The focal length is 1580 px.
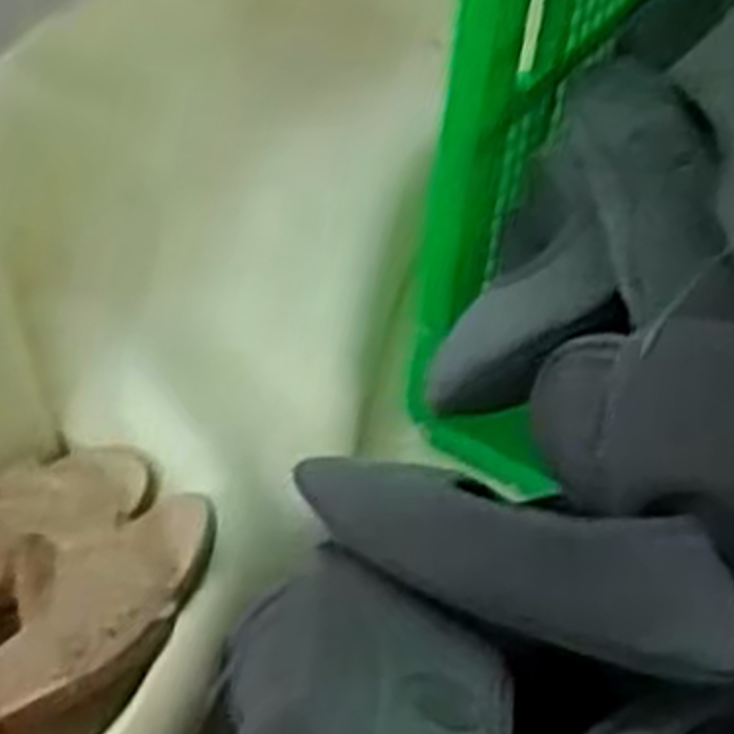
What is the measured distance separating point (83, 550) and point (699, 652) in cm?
33.2

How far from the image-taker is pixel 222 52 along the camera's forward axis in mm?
1259

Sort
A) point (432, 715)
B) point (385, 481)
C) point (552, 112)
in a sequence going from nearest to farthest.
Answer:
1. point (432, 715)
2. point (385, 481)
3. point (552, 112)

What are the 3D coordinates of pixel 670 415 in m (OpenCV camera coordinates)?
(0.144, 0.023, 0.748)

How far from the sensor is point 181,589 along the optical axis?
32.17 inches

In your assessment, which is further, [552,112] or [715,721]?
[552,112]

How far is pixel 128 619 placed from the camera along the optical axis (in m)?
0.810

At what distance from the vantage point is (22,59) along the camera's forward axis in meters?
1.149

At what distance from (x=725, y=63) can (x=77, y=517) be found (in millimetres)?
433

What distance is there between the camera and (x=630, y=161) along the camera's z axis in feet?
2.894

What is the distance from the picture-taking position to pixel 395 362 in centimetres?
104.0

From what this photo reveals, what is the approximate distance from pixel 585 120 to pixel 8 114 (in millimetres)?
443

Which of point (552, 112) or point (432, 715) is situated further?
point (552, 112)

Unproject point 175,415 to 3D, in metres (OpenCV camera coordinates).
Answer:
(-0.126, 0.032, 1.037)

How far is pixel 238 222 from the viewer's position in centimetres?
115.7

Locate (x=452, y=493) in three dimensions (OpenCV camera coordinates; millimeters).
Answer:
(40, 60, 744)

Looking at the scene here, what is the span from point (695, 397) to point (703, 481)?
42mm

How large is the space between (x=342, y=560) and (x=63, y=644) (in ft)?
0.544

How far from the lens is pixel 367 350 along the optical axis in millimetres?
1059

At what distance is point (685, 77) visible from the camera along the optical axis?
88.2cm

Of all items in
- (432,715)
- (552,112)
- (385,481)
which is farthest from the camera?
(552,112)

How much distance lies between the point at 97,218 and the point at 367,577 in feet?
1.614
